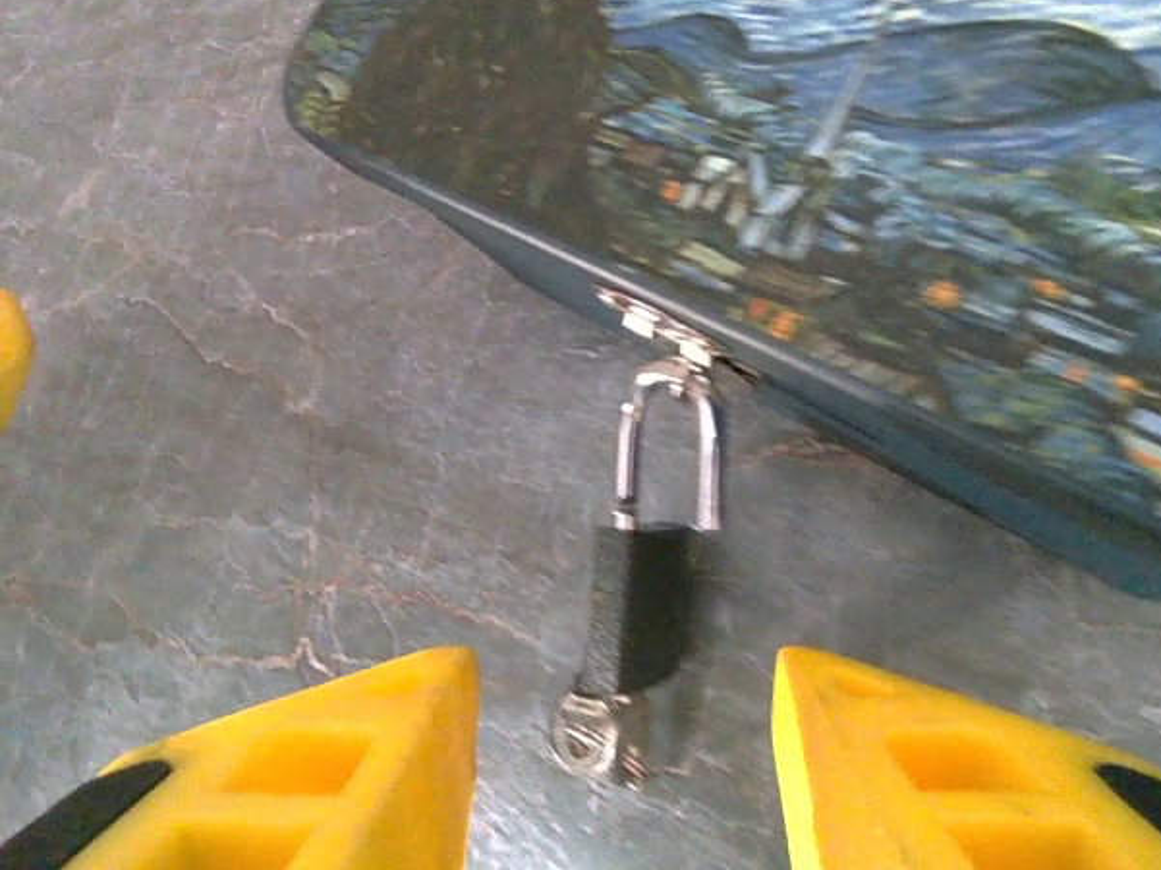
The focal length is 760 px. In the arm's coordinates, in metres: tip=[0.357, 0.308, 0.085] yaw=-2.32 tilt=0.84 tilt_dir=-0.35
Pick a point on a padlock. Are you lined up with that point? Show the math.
Padlock: at (648, 609)
Where the gripper would land if lowered vertically: (755, 665)
Offset right in the image: about -0.014 m
Offset up in the image: about 0.010 m
Image right, in the arm's axes = (cos(yaw), sin(yaw)) = (cos(-2.32), sin(-2.32)) = (-0.681, -0.732)
Image up, in the arm's axes = (-sin(yaw), cos(yaw)) = (0.732, -0.681)
Move = offset right * image right + offset up * image up = -0.014 * (-0.681, -0.732) + 0.010 * (0.732, -0.681) = (0.017, 0.003) m
New position = tip + move = (0.357, 0.308) + (0.017, 0.003) = (0.374, 0.311) m
Distance to move = sqrt(0.017^2 + 0.003^2) = 0.017 m
Lined up (within 0.02 m)? 0.017 < 0.02, so yes
